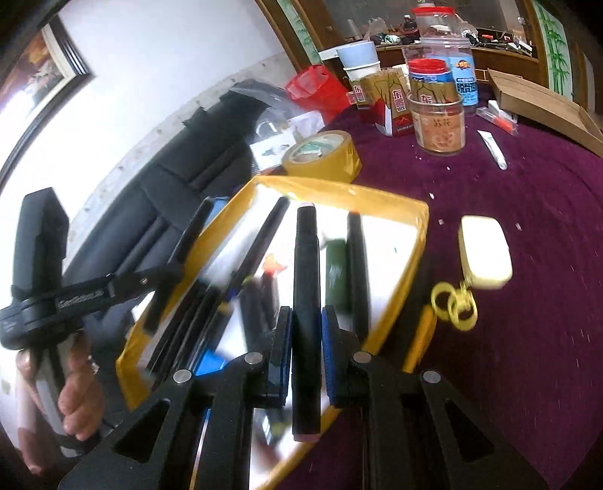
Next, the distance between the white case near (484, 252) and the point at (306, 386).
6.6 inches

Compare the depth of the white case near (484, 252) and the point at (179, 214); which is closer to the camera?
the white case near (484, 252)

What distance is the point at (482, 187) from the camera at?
8.2 inches

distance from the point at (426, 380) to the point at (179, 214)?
43.3 inches

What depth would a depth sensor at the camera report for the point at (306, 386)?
3.8 inches

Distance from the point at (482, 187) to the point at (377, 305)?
7.8 inches

